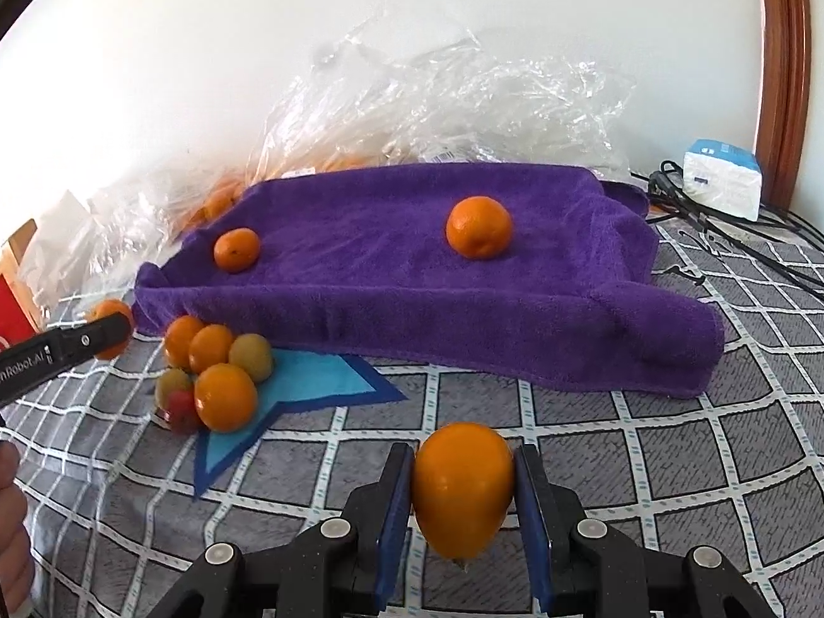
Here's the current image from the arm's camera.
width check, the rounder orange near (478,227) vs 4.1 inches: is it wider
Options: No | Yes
No
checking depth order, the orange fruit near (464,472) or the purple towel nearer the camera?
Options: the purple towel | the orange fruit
the orange fruit
